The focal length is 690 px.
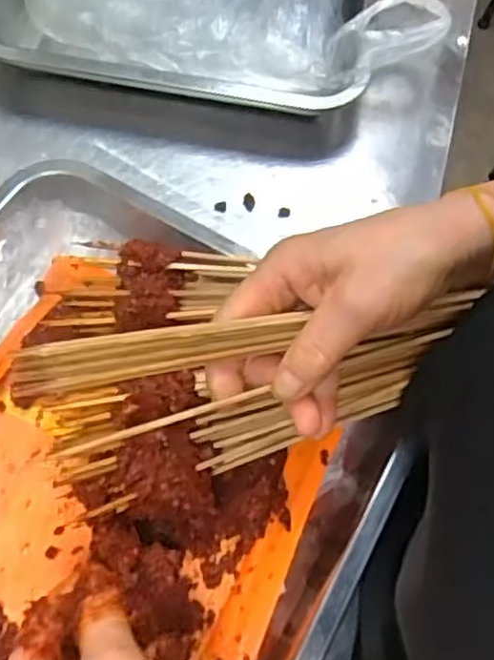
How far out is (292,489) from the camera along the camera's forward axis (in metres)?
0.38

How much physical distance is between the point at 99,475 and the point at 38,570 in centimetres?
7.4

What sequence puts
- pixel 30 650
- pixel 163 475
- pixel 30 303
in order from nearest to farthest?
pixel 30 650 < pixel 163 475 < pixel 30 303

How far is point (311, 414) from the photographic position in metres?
0.32

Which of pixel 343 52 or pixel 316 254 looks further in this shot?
pixel 343 52

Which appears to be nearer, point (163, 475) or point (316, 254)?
point (316, 254)

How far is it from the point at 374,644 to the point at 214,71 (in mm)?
369

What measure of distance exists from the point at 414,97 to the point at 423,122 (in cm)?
2.2

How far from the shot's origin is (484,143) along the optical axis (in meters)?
1.28

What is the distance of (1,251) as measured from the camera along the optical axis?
437 millimetres

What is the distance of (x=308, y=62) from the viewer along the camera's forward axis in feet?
1.57

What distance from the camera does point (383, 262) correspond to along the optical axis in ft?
0.97

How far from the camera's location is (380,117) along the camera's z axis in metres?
0.51

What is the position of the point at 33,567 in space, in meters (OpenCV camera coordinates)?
(-0.113, 0.124, 0.385)

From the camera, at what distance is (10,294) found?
1.451ft

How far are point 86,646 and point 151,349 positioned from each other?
0.390ft

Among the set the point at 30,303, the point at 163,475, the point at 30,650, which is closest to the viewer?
the point at 30,650

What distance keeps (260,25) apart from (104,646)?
0.43 meters

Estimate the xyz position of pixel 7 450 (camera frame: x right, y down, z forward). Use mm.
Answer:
(-138, 68, 411)

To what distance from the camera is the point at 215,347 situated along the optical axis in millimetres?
305

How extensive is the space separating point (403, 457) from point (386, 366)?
4.7 centimetres

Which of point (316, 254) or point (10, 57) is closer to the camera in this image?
point (316, 254)

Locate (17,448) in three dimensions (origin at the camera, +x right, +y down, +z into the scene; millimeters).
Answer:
(-133, 67, 411)
